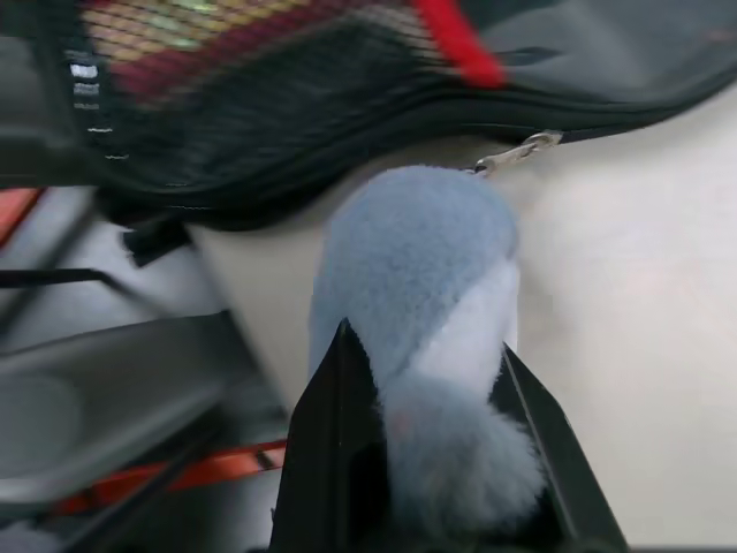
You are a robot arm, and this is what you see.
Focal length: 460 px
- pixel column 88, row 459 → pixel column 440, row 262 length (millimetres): 287
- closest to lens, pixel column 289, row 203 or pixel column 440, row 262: pixel column 440, row 262
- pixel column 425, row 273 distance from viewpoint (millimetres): 66
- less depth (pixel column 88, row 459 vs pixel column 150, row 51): pixel column 150, row 51
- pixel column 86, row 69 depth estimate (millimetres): 153
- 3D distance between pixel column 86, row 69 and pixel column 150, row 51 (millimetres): 22
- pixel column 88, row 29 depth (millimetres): 155
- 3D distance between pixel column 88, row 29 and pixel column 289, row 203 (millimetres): 90
